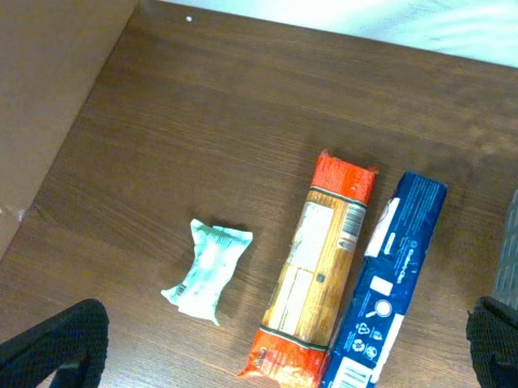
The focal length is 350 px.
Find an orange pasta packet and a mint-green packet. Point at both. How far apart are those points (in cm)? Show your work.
Orange pasta packet: pixel (317, 268), depth ≈ 42.7 cm
Mint-green packet: pixel (209, 268), depth ≈ 43.9 cm
Gap in the image plane ≈ 13.5 cm
Depth gap = 43.9 - 42.7 = 1.2 cm
Straight-line distance = √(gap in the image plane² + depth gap²) = √(13.5² + 1.2²) = 13.6 cm
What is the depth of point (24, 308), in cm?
48.3
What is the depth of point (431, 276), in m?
0.442
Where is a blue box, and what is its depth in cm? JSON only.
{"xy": [389, 286], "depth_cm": 37.8}
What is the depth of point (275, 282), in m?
0.460
